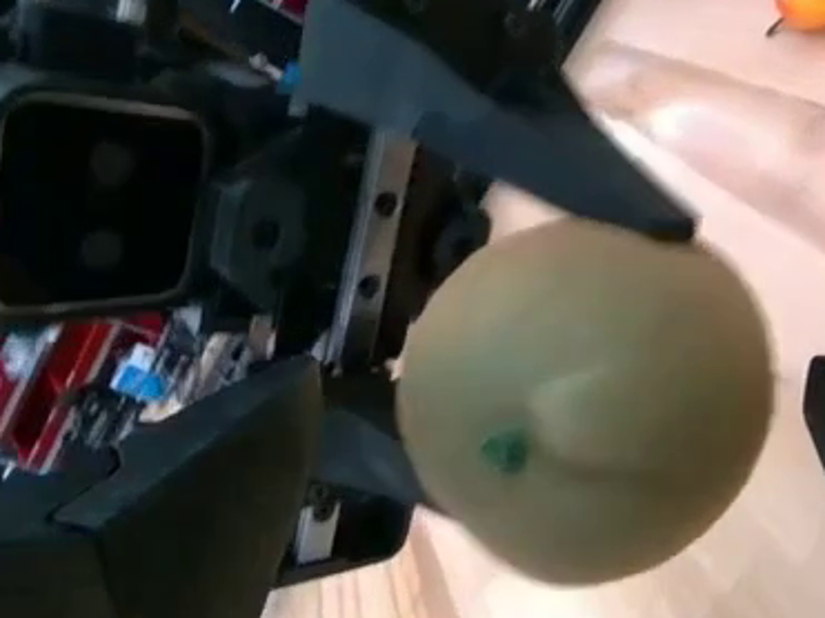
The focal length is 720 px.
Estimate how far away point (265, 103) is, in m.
0.163
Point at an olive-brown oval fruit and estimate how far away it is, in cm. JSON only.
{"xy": [590, 381], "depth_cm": 8.9}
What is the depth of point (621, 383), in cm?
8.8
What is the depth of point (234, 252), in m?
0.155
